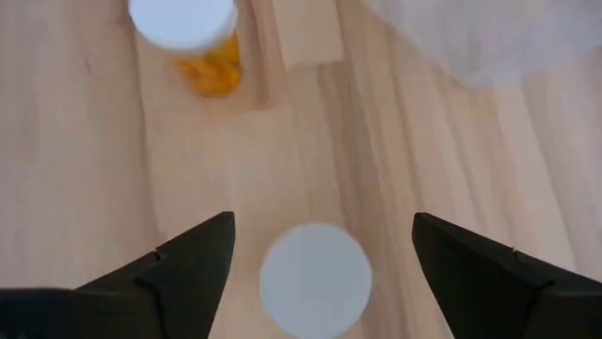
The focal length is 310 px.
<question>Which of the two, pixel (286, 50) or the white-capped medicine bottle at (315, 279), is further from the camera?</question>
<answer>Pixel (286, 50).</answer>
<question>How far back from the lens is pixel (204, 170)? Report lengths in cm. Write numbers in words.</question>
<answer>Nineteen centimetres.</answer>
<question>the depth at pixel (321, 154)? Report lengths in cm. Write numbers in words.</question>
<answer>Twenty centimetres.</answer>
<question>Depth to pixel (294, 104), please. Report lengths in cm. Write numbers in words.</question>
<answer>Twenty centimetres.</answer>
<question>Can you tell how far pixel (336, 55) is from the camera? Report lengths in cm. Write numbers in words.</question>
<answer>Twenty-one centimetres.</answer>
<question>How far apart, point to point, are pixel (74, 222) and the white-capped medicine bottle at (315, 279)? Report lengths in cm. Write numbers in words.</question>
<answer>Fifteen centimetres.</answer>
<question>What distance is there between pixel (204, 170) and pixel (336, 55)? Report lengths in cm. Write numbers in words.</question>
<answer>Twelve centimetres.</answer>
